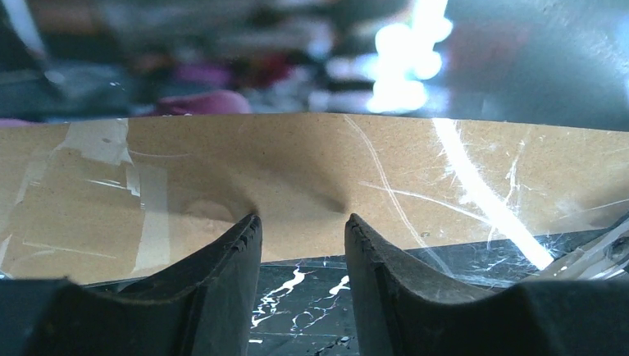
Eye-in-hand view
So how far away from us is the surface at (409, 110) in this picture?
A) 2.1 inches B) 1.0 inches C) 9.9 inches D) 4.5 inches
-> D
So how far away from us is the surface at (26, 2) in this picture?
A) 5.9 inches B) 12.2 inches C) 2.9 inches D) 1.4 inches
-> C
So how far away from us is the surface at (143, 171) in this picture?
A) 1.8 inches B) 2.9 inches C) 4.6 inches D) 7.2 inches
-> C
